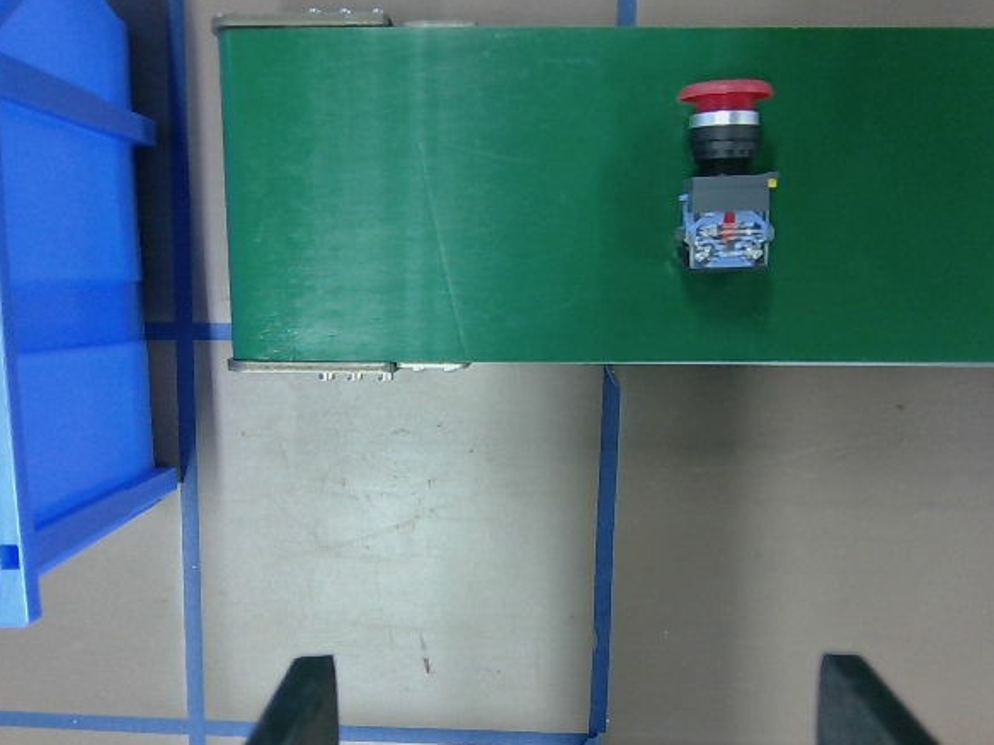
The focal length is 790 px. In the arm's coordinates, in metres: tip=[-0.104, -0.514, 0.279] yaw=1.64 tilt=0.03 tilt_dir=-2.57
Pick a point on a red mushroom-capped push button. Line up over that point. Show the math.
Red mushroom-capped push button: pixel (729, 94)
Going straight down, the gripper lands at: (558, 446)
Error right in the image ≈ 0.072 m
Error up in the image ≈ 0.163 m
Image right, in the arm's axes = (cos(yaw), sin(yaw)) = (cos(1.64), sin(1.64)) = (-0.069, 0.998)
Image up, in the arm's axes = (-sin(yaw), cos(yaw)) = (-0.998, -0.069)
Move = error right × image right + error up × image up = 0.072 × (-0.069, 0.998) + 0.163 × (-0.998, -0.069) = (-0.168, 0.061) m
Goal = tip + move = (-0.104, -0.514) + (-0.168, 0.061) = (-0.272, -0.453) m
Length of the move = √((-0.168)² + 0.061²) = 0.179 m
Lined up before moving (within 0.02 m)? 0.179 ≥ 0.02, so no
